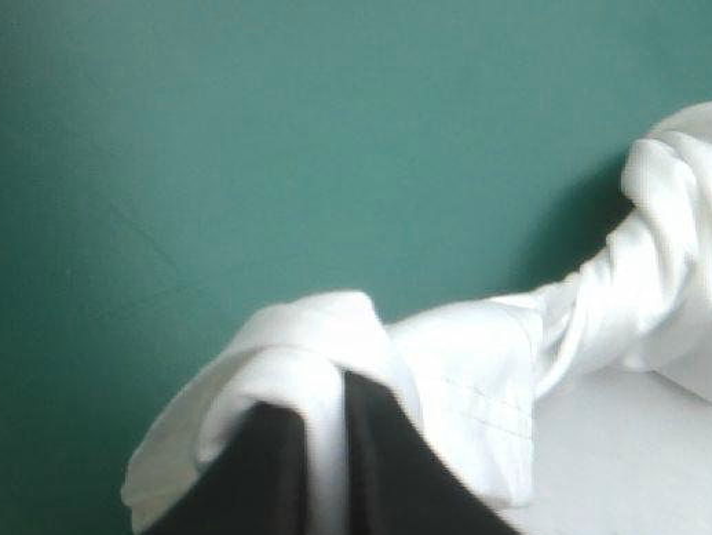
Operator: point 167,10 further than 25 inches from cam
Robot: No
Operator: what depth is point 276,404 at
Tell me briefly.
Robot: I'd estimate 3.9 inches.
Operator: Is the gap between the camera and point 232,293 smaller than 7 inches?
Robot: No
